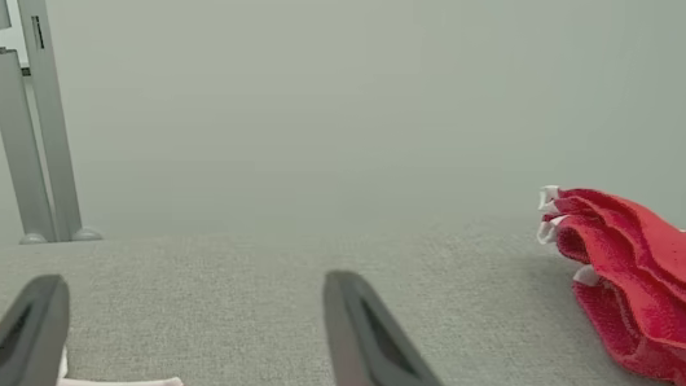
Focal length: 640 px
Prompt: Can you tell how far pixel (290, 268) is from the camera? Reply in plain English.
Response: In camera coordinates, pixel (290, 268) has a depth of 42 centimeters.

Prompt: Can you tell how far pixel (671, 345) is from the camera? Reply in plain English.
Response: In camera coordinates, pixel (671, 345) has a depth of 31 centimeters.

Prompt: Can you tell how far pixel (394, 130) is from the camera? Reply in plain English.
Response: In camera coordinates, pixel (394, 130) has a depth of 80 centimeters.

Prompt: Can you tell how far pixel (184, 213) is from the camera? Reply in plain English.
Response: In camera coordinates, pixel (184, 213) has a depth of 78 centimeters.

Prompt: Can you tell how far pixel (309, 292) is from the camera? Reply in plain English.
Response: In camera coordinates, pixel (309, 292) has a depth of 40 centimeters.

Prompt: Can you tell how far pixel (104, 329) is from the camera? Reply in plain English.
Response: In camera coordinates, pixel (104, 329) has a depth of 34 centimeters.

